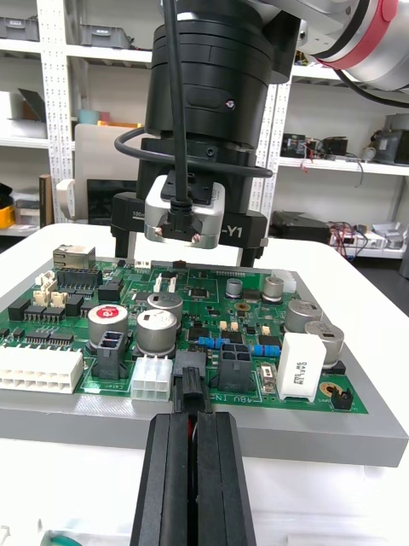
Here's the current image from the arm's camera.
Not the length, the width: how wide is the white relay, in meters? 0.016 meters.
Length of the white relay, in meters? 0.025 meters.
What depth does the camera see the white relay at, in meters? 0.124 meters.
